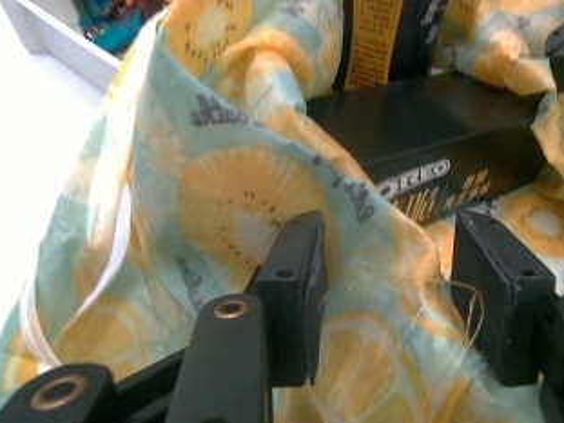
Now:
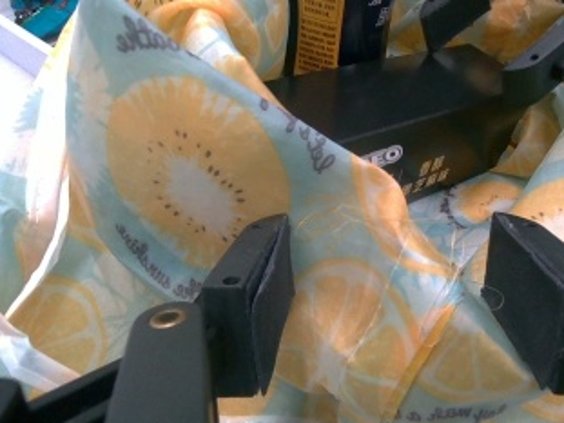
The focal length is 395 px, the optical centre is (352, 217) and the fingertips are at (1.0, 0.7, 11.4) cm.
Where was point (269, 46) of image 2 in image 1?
[322, 74]
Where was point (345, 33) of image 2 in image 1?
[396, 50]
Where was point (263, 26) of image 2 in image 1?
[318, 58]
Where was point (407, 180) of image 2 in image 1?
[450, 192]
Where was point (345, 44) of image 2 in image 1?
[396, 60]
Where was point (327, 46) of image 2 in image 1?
[378, 62]
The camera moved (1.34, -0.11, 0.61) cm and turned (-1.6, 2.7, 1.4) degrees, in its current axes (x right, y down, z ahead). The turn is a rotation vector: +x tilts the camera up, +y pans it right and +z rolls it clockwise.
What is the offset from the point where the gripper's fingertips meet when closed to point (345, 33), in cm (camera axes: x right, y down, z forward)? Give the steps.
Match in image 1: (396, 50)
Lens distortion: small
Corrected for the turn = (396, 50) rotated by (1.6, -2.7, -1.4) degrees = (373, 37)
Disparity in x = 373 − 345 = 28 px
Pixels from centre = 373 − 352 = 21 px
Depth = (focal length × move right − pixels from centre × move ahead) / disparity = (395 × 1.34 − 21 × 0.61) / 28 = (529.3 − 12.81) / 28 = 516.49 / 28 = 18.4 cm
Right of the camera = (x − centre x) × depth / focal length = (345 − 352) × 18.4 / 395 = -0.3 cm
Down from the camera = (y − centre y) × depth / focal length = (33 − 217) × 18.4 / 395 = -8.6 cm
Offset = (right, down, depth) − fingertips = (-0.3, -8.6, 18.4) − (1.0, 0.7, 11.4) = (-1.3, -9.3, 7.0) cm
Between the fingers? no
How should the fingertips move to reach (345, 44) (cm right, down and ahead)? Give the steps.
Match in image 1: (396, 60)
Lens distortion: small
Corrected for the turn = (396, 60) rotated by (1.6, -2.7, -1.4) degrees = (374, 47)
Disparity in x = 374 − 345 = 29 px
Pixels from centre = 374 − 352 = 22 px
Depth = (focal length × move right − pixels from centre × move ahead) / disparity = (395 × 1.34 − 22 × 0.61) / 29 = (529.3 − 13.42) / 29 = 515.88 / 29 = 17.8 cm
Right of the camera = (x − centre x) × depth / focal length = (345 − 352) × 17.8 / 395 = -0.3 cm
Down from the camera = (y − centre y) × depth / focal length = (44 − 217) × 17.8 / 395 = -7.8 cm
Offset = (right, down, depth) − fingertips = (-0.3, -7.8, 17.8) − (1.0, 0.7, 11.4) = (-1.3, -8.5, 6.4) cm
Between the fingers? no
